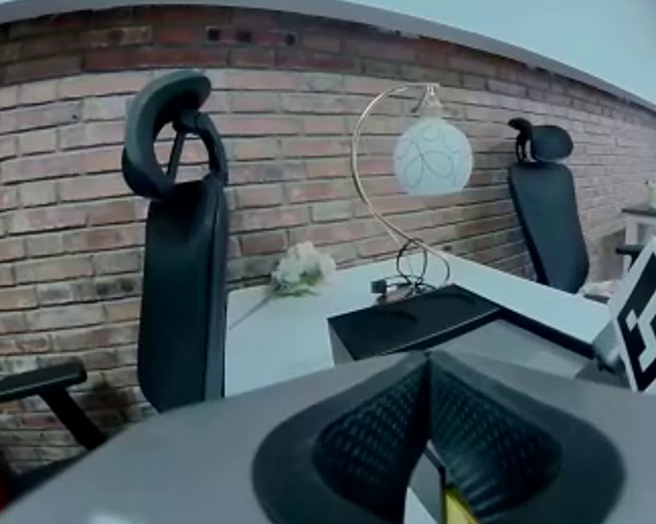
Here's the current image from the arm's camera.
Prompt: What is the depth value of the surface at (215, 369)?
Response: 33.7 centimetres

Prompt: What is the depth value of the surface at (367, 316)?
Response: 38.4 centimetres

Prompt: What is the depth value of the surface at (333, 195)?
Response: 82.4 centimetres

